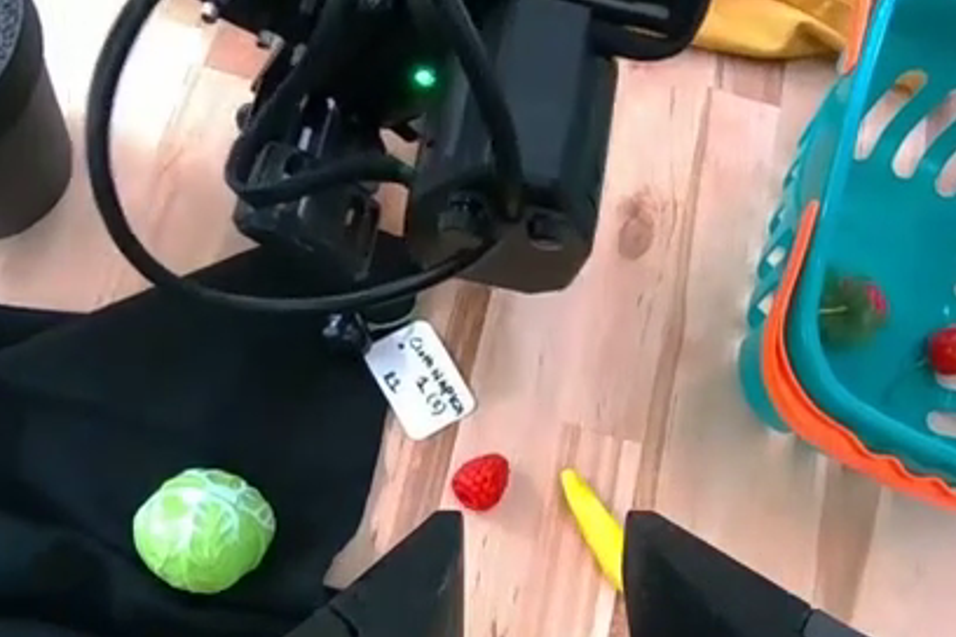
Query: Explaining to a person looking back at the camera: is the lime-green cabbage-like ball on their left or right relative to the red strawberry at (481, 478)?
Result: right
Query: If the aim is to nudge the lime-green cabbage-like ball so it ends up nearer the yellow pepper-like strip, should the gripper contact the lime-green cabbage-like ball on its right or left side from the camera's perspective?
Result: left
